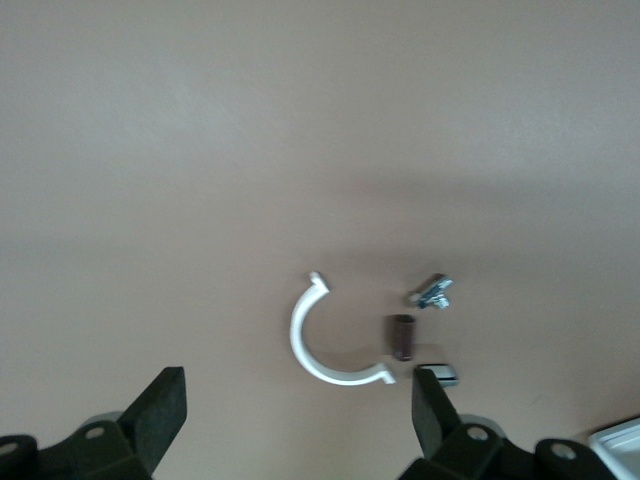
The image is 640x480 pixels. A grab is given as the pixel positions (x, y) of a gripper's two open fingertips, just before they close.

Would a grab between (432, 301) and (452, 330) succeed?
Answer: No

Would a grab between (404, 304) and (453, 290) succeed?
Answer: Yes

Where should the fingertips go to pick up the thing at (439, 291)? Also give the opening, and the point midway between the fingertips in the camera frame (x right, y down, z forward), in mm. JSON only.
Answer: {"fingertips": [[411, 309], [455, 274]], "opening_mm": 79, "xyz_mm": [157, 68, 553]}

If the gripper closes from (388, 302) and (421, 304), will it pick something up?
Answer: No

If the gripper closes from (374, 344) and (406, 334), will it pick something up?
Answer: No

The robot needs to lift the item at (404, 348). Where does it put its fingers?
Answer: [[385, 336], [418, 336]]

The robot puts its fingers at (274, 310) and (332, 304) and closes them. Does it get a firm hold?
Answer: No

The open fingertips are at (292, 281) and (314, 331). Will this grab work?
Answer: Yes

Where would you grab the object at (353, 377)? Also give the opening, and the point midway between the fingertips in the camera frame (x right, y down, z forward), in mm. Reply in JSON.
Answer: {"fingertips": [[298, 364], [316, 352]], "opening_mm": 33, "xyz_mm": [-23, 167, 569]}

